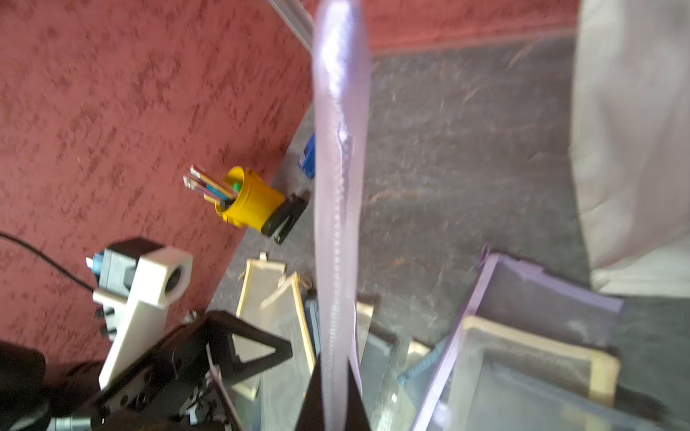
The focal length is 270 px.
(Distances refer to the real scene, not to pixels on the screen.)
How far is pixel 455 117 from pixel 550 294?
25.7 cm

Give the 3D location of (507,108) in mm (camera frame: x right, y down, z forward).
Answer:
(220, -137, 384)

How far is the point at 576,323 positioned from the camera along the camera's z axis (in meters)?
0.28

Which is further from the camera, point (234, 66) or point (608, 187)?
point (234, 66)

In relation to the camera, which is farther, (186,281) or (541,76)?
(541,76)

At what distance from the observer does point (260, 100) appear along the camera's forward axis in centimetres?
63.9

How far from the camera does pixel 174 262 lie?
17.4 cm

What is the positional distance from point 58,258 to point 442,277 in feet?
2.18

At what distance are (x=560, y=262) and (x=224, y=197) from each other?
514mm

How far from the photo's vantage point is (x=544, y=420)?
0.26 meters

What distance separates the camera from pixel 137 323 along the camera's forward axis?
17.3cm

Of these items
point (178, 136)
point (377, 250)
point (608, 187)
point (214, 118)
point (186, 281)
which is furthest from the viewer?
point (214, 118)

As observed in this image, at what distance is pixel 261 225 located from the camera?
0.54 m

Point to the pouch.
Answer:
[339, 182]

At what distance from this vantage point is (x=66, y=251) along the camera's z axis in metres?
0.46

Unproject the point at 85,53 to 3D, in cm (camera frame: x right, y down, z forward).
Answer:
(-43.1, -25.0, 41.3)

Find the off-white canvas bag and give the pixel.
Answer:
(643, 127)

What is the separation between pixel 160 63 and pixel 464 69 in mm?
546

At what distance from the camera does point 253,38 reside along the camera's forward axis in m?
0.59
